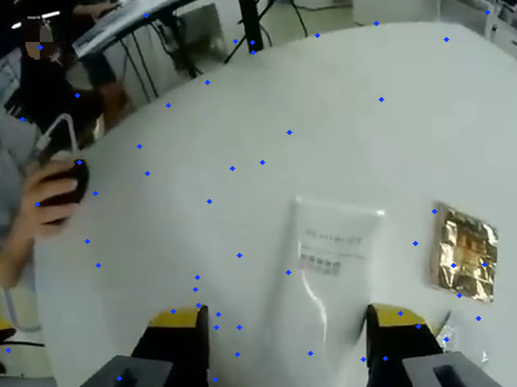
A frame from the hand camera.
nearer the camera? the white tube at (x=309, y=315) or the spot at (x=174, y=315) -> the spot at (x=174, y=315)
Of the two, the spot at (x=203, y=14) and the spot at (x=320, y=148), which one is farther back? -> the spot at (x=203, y=14)
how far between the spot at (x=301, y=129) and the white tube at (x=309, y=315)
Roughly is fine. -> 0.15 m
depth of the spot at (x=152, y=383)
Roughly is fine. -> 0.05 m
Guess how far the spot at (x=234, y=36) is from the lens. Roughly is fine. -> 1.41 m
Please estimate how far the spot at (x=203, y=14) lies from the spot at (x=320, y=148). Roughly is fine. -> 1.69 m
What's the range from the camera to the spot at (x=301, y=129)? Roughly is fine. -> 0.20 m
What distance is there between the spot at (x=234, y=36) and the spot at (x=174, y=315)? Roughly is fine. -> 1.78 m
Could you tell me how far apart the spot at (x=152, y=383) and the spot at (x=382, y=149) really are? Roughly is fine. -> 0.20 m
